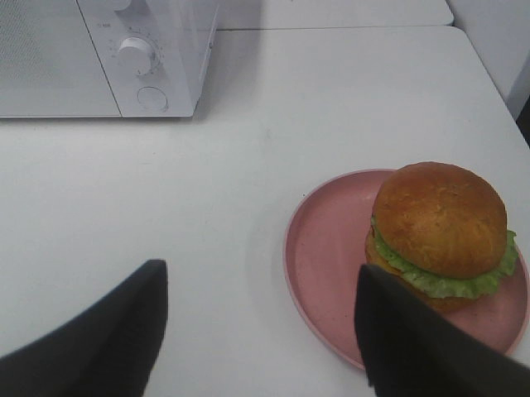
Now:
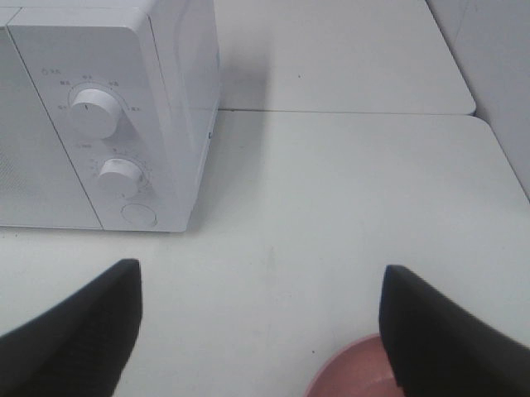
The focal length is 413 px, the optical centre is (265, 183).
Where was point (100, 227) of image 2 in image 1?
[119, 114]
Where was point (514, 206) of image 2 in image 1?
[483, 91]
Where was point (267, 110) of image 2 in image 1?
[262, 29]
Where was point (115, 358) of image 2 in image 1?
on the gripper
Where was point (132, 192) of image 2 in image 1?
[146, 68]
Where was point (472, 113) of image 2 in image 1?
[450, 24]
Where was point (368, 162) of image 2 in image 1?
[354, 64]
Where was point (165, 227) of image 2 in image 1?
[175, 112]
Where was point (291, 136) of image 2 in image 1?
[284, 48]
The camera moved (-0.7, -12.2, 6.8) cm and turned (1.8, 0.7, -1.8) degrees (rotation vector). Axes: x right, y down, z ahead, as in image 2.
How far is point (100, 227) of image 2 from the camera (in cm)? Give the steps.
Same point in image 1: (119, 114)
Lens distortion: small
Corrected for the turn = (119, 114) rotated by (-1.8, -0.7, 1.8) degrees = (116, 122)
Disparity in y = 122 - 227 = -105 px
Pixels from centre = 122 - 183 = -61 px
Depth = (focal length * move down - pixels from centre * move ahead) / disparity = (413 * (-12.2) - (-61) * 6.8) / (-105) = (-5038.6 - (-414.8)) / (-105) = -4623.8 / (-105) = 44.0 cm
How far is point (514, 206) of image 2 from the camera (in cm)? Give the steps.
Same point in image 1: (483, 91)
Lens distortion: small
Corrected for the turn = (483, 91) rotated by (-1.8, -0.7, 1.8) degrees = (478, 112)
Disparity in y = 112 - 206 = -94 px
Pixels from centre = 112 - 183 = -71 px
Depth = (focal length * move down - pixels from centre * move ahead) / disparity = (413 * (-12.2) - (-71) * 6.8) / (-94) = (-5038.6 - (-482.8)) / (-94) = -4555.8 / (-94) = 48.5 cm
